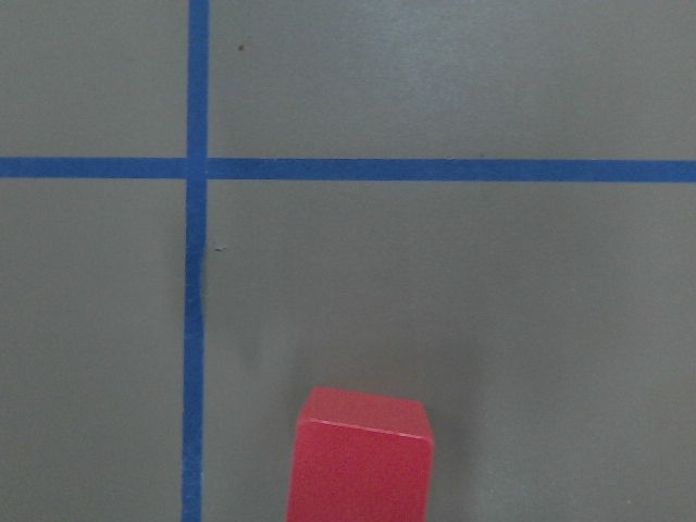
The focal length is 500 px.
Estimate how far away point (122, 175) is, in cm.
23.9
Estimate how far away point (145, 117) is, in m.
0.238
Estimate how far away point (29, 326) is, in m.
0.242
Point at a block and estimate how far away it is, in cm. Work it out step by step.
Position in the image: (363, 446)
Opposite edges: (294, 453), (429, 467)
Apparent span = √((429 − 294)² + (467 − 453)²) = 136 px
Actual span ≈ 4.7 cm
Distance = focal length × actual span ÷ apparent span = 500 × 4.7 ÷ 136 = 17.3 cm
